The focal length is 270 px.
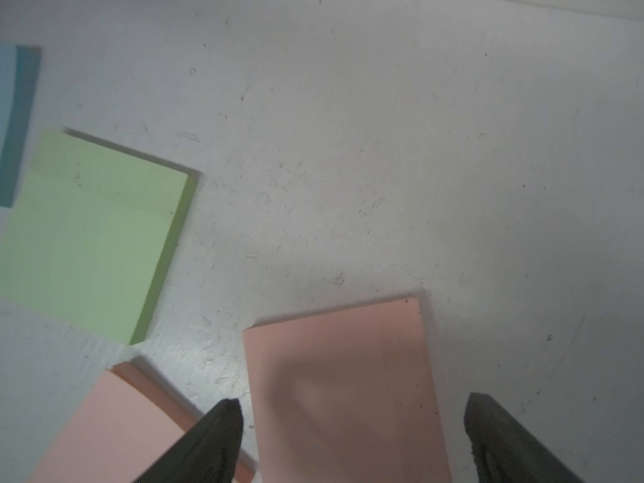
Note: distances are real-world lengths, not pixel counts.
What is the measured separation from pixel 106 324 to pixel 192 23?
0.467ft

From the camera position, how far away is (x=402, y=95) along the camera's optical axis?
129mm

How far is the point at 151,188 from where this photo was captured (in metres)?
0.131

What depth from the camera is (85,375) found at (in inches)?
5.09

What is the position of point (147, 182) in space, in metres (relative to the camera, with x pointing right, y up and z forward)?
(-0.081, 0.025, 0.131)

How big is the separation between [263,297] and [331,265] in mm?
34

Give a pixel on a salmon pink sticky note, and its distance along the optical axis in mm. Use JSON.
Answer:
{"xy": [341, 355], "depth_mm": 115}

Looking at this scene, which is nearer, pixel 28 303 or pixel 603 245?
pixel 603 245

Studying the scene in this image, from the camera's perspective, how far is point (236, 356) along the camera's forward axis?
0.403ft

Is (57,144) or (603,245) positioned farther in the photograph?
(57,144)

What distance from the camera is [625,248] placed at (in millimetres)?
111

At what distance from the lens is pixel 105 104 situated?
5.70 inches

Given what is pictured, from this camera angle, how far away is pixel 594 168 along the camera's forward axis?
11.7cm

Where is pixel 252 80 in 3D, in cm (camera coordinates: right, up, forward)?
(-3.3, 7.4, 13.8)

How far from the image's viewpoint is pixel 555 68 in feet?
0.406

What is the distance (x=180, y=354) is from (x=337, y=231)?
0.090 meters

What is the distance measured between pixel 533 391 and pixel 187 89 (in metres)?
0.206

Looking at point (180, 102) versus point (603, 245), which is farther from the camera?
point (180, 102)
